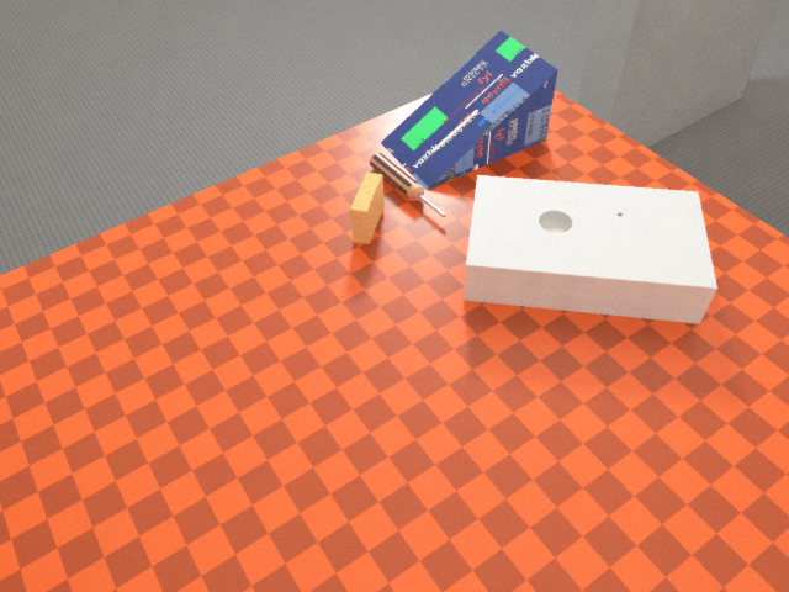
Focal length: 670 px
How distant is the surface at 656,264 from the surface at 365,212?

~23.9cm.

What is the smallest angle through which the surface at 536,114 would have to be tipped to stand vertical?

~0°.

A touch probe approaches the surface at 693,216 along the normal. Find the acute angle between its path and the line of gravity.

~0°.

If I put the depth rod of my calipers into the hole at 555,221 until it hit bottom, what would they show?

~0.8cm.

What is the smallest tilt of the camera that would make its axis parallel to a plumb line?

~41°.

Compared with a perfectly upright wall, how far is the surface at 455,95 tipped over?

~61°.

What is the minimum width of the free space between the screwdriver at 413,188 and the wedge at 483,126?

~1.0cm.

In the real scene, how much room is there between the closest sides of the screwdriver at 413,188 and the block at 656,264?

~2.5cm.

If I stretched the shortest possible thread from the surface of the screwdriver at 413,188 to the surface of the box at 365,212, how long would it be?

~2.1cm.

